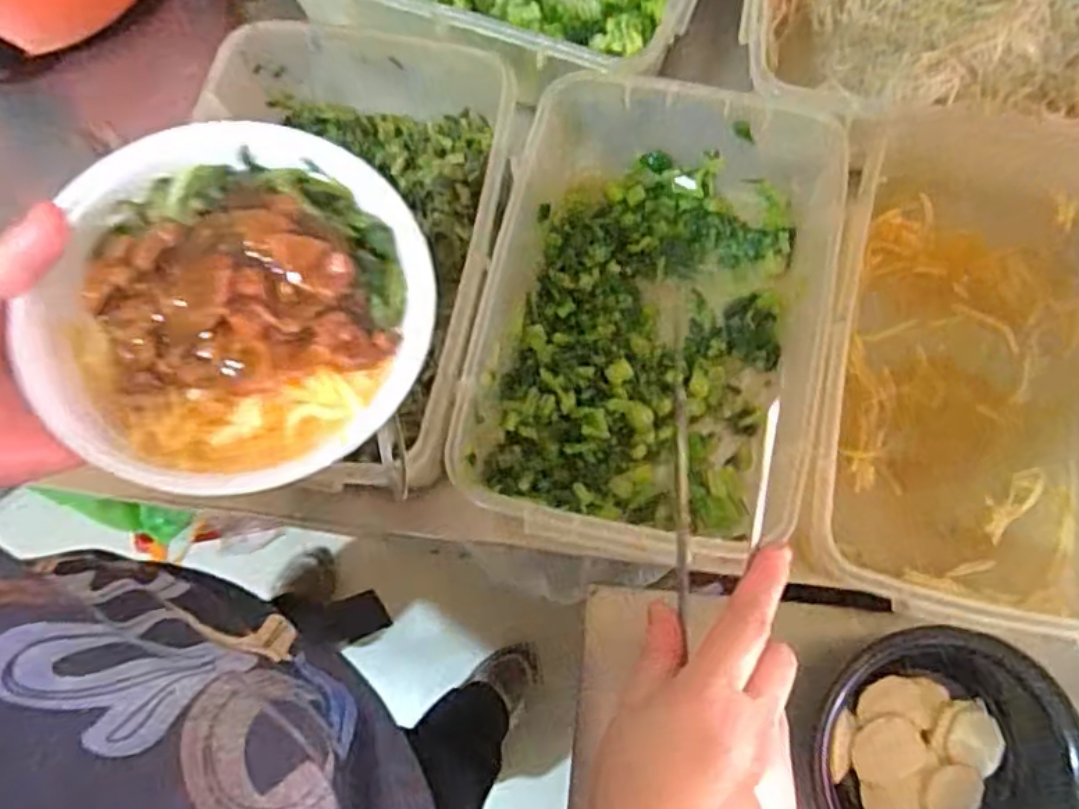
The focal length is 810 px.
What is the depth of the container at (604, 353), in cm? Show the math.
Endpoints: (700, 85), (610, 561)
Real span: about 32.9 cm
Span in the image = sqrt((700 - 610)^2 + (561 - 85)^2) = 484 px
Depth = focal length * real span / span in the image = 810 * 32.9 / 484 = 55.1 cm
